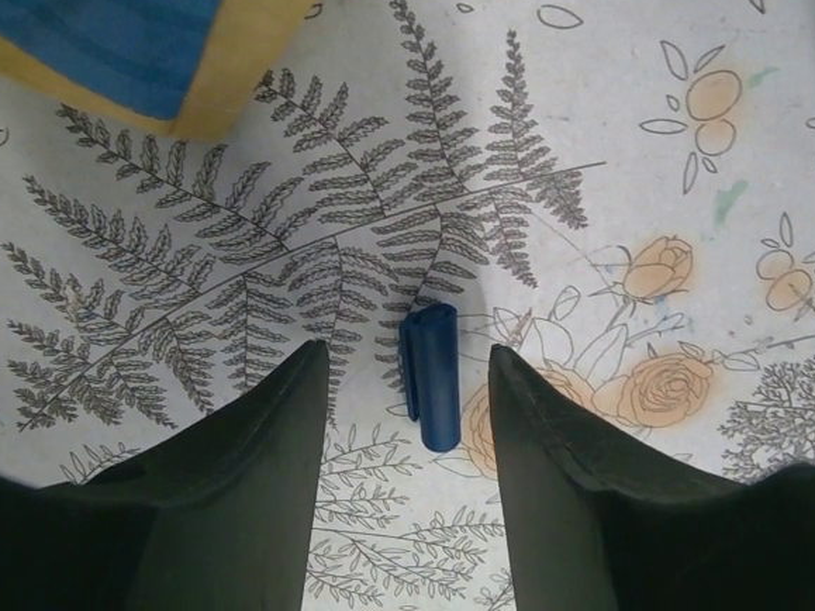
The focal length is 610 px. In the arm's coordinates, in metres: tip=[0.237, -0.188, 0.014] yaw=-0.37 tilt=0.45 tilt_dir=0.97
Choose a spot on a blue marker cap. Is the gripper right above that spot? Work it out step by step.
Blue marker cap: at (431, 325)
Spot straight below the gripper: (410, 354)
Error right in the image ≈ 0.005 m
Error up in the image ≈ 0.008 m
Image right, in the arm's axes = (cos(yaw), sin(yaw)) = (cos(-0.37), sin(-0.37)) = (0.932, -0.362)
Image up, in the arm's axes = (-sin(yaw), cos(yaw)) = (0.362, 0.932)
Move = error right * image right + error up * image up = 0.005 * (0.932, -0.362) + 0.008 * (0.362, 0.932) = (0.008, 0.006) m
New position = tip + move = (0.237, -0.188) + (0.008, 0.006) = (0.245, -0.182) m
Length of the move = sqrt(0.008^2 + 0.006^2) = 0.010 m
Lined up (within 0.02 m)? 0.010 < 0.02, so yes
